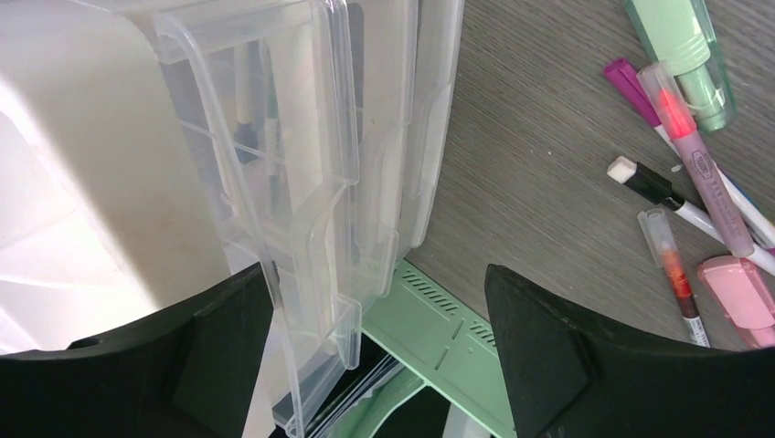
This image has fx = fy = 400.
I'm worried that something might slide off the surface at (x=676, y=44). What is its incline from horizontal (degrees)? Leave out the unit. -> 1
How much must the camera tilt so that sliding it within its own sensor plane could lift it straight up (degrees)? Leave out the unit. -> 42
